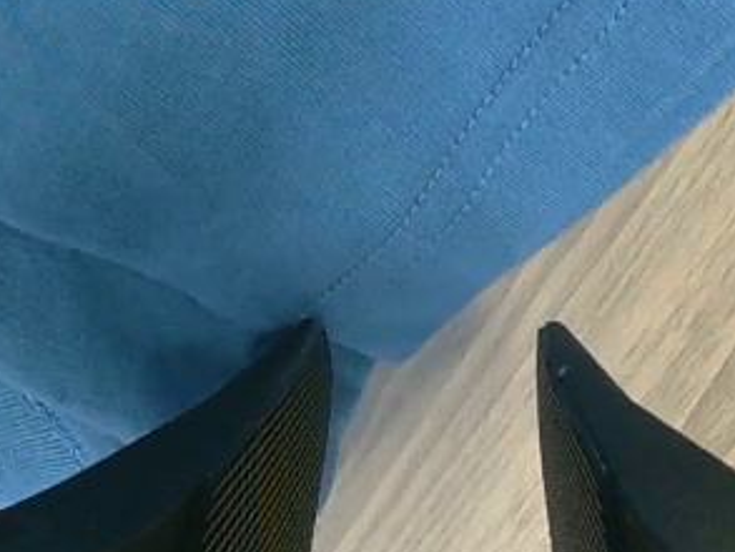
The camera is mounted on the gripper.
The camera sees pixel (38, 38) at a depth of 125 mm.
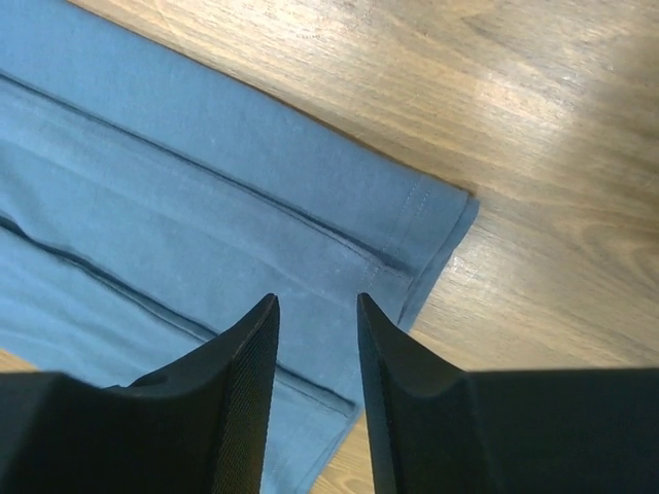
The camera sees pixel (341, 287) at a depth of 215 mm.
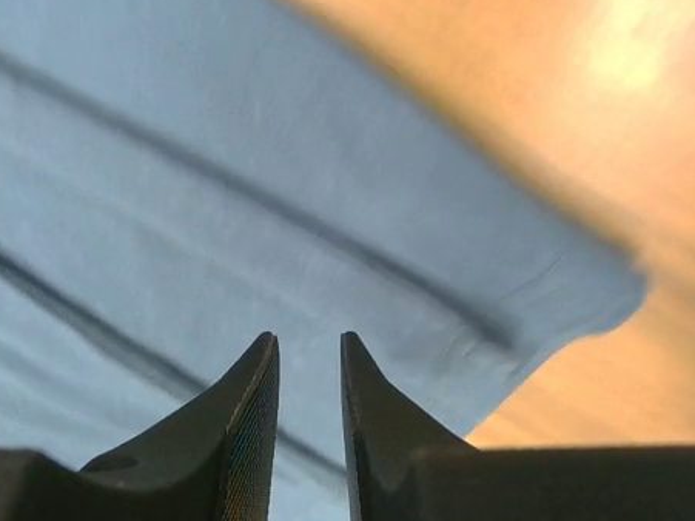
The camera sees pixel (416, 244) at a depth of 200 mm.
